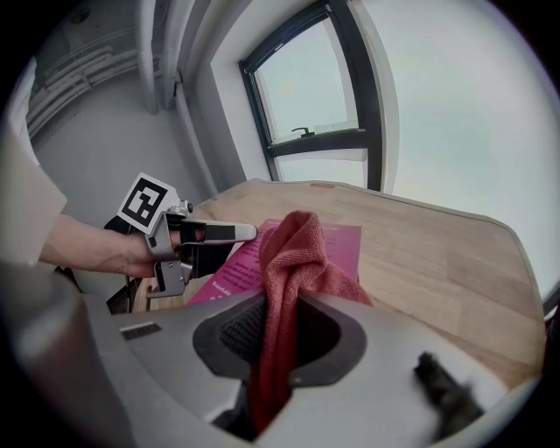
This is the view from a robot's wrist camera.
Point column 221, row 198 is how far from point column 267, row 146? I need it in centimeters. Roughly 69.1 centimeters in a straight line.
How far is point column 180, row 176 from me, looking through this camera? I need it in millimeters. The camera is 1536 millimeters from point column 180, row 176.
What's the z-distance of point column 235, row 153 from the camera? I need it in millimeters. Looks like 1026 millimeters.
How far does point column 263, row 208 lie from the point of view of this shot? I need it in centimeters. Roughly 46.9 centimeters from the viewpoint.
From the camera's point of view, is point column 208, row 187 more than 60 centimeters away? Yes.
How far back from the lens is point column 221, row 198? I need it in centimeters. 78.4 centimeters or so.
